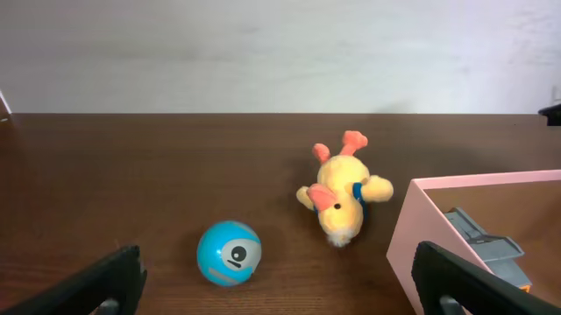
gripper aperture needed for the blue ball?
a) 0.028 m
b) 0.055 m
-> b
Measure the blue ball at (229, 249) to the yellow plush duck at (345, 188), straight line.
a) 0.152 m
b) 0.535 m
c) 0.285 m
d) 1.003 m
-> a
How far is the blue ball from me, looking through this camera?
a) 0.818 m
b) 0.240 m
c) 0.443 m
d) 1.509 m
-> b
